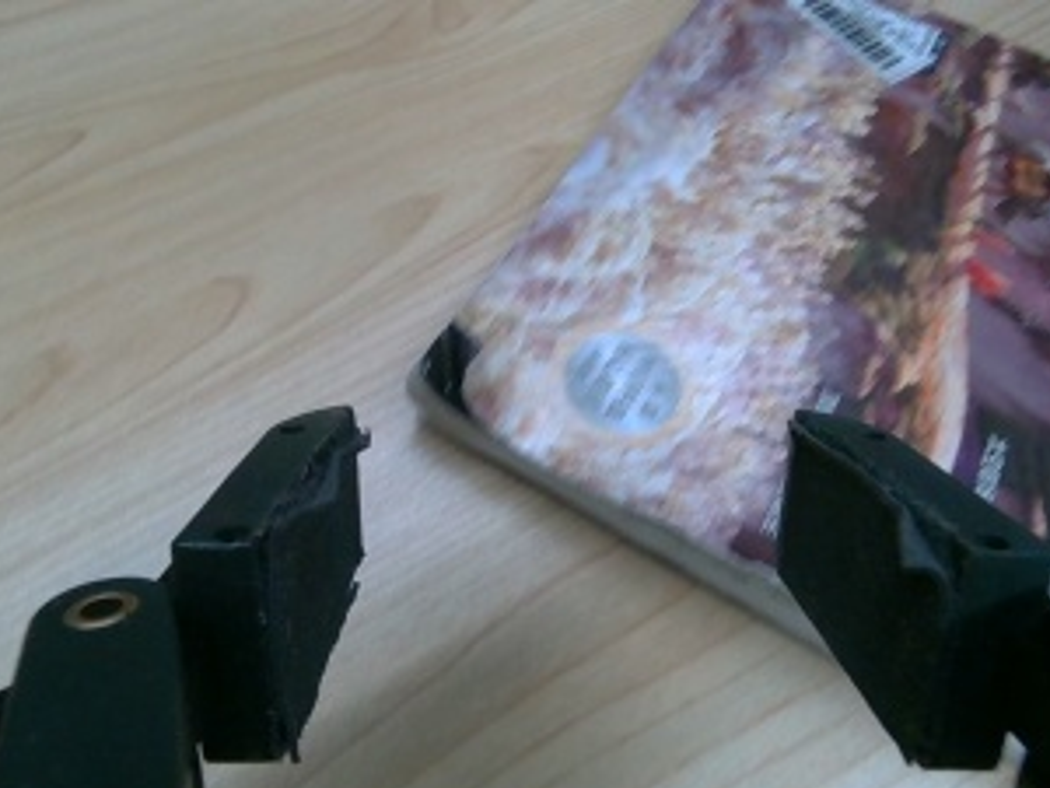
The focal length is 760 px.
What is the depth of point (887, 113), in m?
0.193
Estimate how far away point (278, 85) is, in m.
0.201
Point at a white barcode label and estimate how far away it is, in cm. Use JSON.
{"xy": [897, 43], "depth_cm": 20.5}
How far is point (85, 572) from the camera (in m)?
0.144
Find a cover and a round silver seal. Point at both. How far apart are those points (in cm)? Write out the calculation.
Cover: at (880, 225), depth: about 17.6 cm
Round silver seal: at (624, 383), depth: about 15.4 cm
Gap across the image: about 7.4 cm
Depth gap = 17.6 - 15.4 = 2.2 cm
Distance = sqrt(gap across the image^2 + depth gap^2) = sqrt(7.4^2 + 2.2^2) = 7.7 cm
